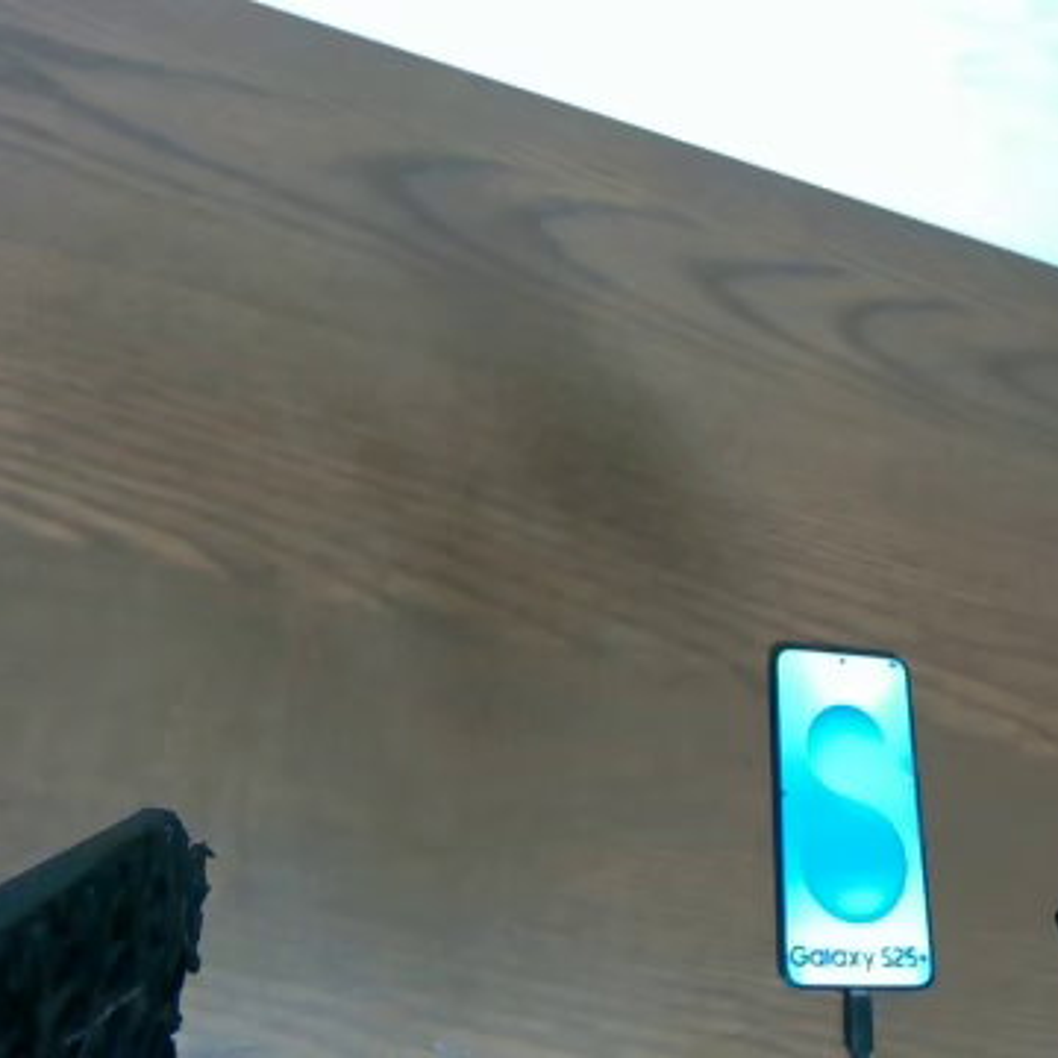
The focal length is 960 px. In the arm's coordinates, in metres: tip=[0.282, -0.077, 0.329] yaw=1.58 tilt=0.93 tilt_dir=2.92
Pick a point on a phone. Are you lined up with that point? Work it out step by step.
Phone: pixel (853, 865)
Going straight down, the gripper lands at: (390, 950)
Offset right in the image ≈ 0.208 m
Offset up in the image ≈ 0.040 m
Image right, in the arm's axes = (cos(yaw), sin(yaw)) = (cos(1.58), sin(1.58)) = (-0.009, 1.000)
Image up, in the arm's axes = (-sin(yaw), cos(yaw)) = (-1.000, -0.009)
Move = offset right × image right + offset up × image up = 0.208 × (-0.009, 1.000) + 0.040 × (-1.000, -0.009) = (-0.042, 0.208) m
Target = tip + move = (0.282, -0.077) + (-0.042, 0.208) = (0.240, 0.131) m
Distance to move = √((-0.042)² + 0.208²) = 0.212 m
Lined up (within 0.02 m)? 0.212 ≥ 0.02, so no
